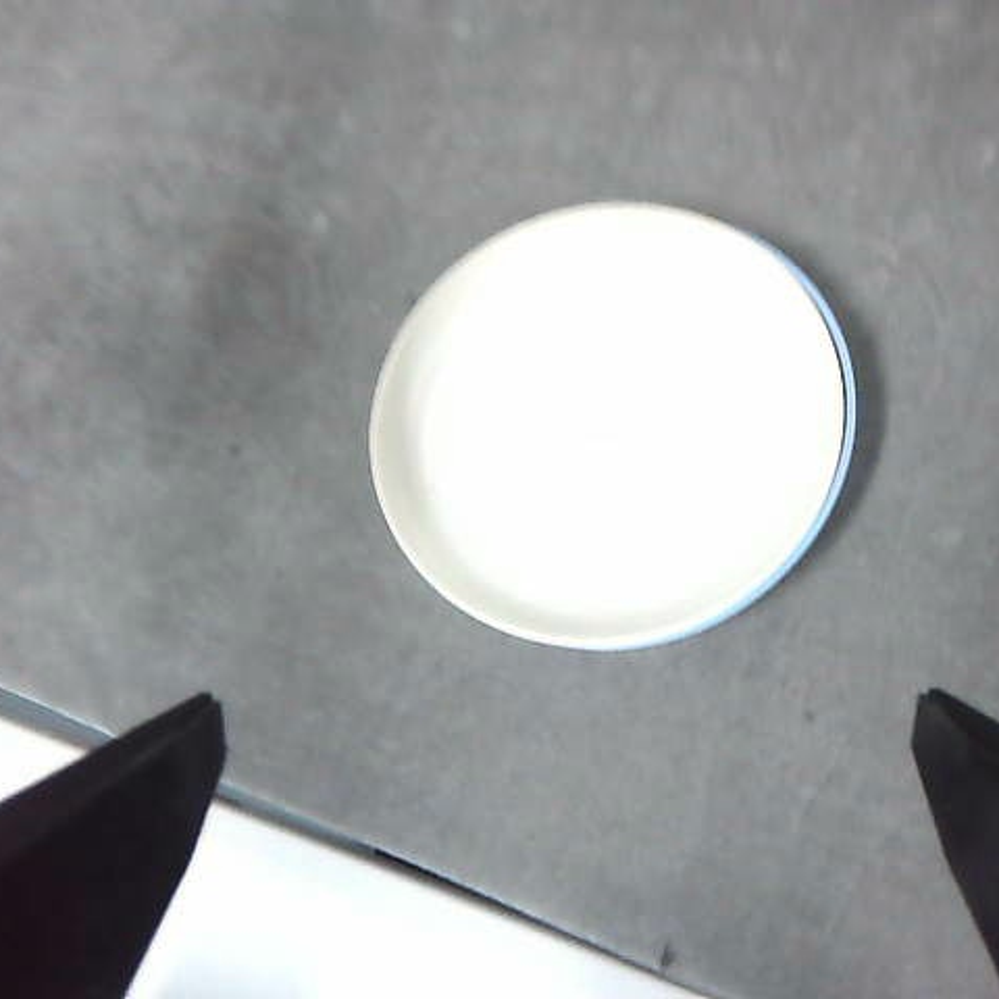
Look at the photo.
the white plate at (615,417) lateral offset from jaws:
21 mm to the right
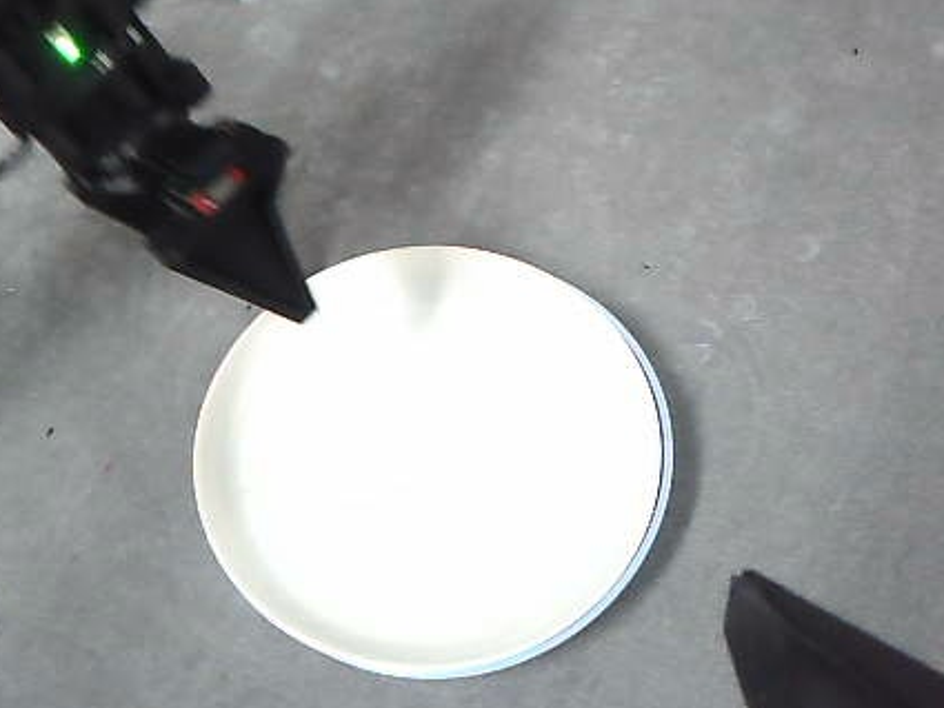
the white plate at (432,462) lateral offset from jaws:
34 mm to the right
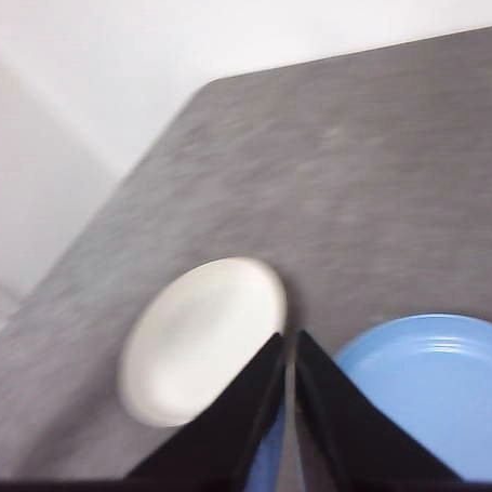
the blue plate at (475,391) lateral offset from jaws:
143 mm to the right
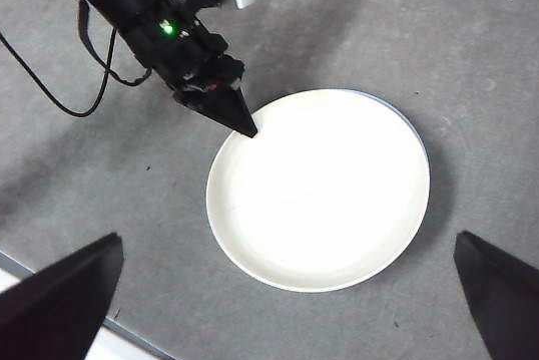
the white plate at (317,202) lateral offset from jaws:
28 mm to the right
